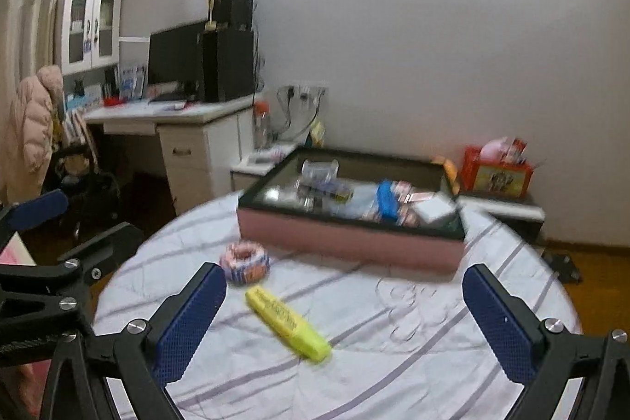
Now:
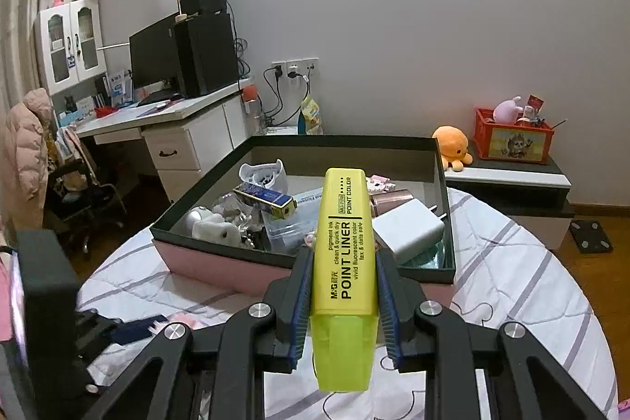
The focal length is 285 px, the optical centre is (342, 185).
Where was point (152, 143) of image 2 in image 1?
[166, 140]
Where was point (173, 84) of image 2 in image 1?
[187, 88]
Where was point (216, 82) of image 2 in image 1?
[234, 93]
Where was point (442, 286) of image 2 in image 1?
[458, 242]
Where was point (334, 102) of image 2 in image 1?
[339, 127]
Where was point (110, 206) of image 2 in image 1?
[106, 195]
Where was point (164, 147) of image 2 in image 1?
[179, 145]
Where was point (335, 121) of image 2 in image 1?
[338, 145]
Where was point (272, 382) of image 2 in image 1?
[350, 305]
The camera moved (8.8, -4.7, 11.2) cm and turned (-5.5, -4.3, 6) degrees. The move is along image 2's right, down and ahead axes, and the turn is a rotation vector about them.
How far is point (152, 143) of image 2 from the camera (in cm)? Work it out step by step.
Same point in image 1: (166, 140)
Lens distortion: too large to triangulate
Depth: about 101.2 cm
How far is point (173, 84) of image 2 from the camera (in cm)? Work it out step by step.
Same point in image 1: (187, 88)
Lens distortion: too large to triangulate
Depth: about 134.0 cm
